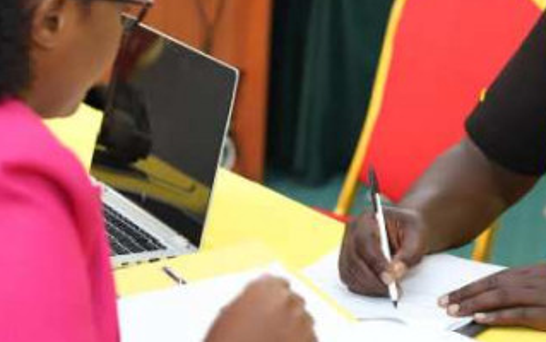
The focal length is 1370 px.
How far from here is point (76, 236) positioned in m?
0.95

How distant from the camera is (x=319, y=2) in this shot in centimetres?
402

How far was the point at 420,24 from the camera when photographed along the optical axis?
2385 mm

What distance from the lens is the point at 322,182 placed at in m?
4.16

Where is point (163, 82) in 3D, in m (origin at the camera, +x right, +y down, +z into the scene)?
(-0.15, -0.12, 1.85)

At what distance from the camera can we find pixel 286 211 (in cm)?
182

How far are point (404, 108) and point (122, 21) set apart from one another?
4.41 feet

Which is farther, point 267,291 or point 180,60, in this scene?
point 180,60

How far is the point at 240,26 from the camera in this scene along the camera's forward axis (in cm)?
409

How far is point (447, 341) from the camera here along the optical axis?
142 centimetres

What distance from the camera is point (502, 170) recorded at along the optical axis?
1.92 m

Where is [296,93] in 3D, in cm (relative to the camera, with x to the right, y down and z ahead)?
(7, -24, 421)

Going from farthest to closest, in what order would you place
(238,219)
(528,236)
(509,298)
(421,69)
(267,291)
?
(528,236) > (421,69) > (238,219) > (509,298) > (267,291)

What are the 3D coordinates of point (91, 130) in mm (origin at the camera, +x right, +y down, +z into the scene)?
(-278, -62, 2122)

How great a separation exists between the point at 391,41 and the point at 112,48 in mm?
1417

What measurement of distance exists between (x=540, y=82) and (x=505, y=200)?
18cm

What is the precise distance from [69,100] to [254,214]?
2.57ft

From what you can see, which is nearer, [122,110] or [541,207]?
[122,110]

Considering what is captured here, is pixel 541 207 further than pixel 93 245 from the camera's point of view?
Yes

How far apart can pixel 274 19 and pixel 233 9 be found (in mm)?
183

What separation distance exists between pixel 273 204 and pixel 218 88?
0.63ft

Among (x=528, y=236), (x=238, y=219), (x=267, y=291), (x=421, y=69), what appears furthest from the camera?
(x=528, y=236)

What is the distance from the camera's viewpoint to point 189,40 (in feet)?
13.3
